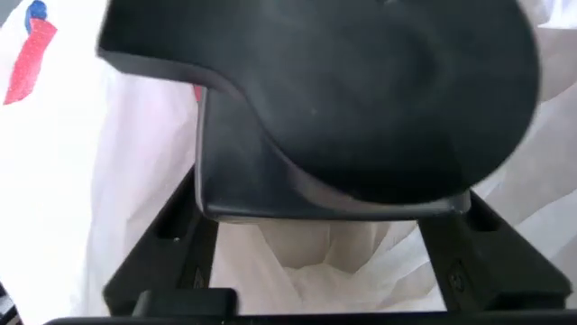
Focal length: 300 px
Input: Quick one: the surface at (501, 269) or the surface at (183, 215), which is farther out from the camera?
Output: Comparing the surface at (501, 269) and the surface at (183, 215), the more distant object is the surface at (183, 215).
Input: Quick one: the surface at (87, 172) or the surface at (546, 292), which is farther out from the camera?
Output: Comparing the surface at (87, 172) and the surface at (546, 292), the more distant object is the surface at (87, 172).
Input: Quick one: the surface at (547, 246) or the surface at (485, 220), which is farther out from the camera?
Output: Comparing the surface at (547, 246) and the surface at (485, 220), the more distant object is the surface at (547, 246).
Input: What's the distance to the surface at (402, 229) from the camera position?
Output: The camera's distance to the surface at (402, 229) comes out to 5.6 inches.
